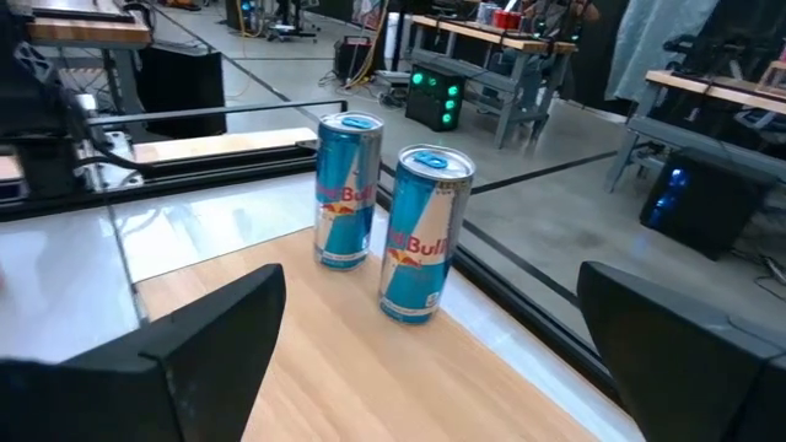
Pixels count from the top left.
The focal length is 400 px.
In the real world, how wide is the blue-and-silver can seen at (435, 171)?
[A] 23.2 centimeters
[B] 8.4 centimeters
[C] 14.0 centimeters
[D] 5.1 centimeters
D
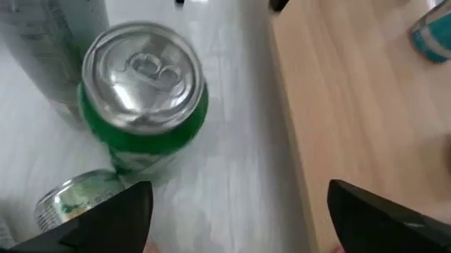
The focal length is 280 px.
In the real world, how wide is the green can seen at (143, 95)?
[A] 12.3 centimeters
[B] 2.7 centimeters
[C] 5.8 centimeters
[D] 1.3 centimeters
C
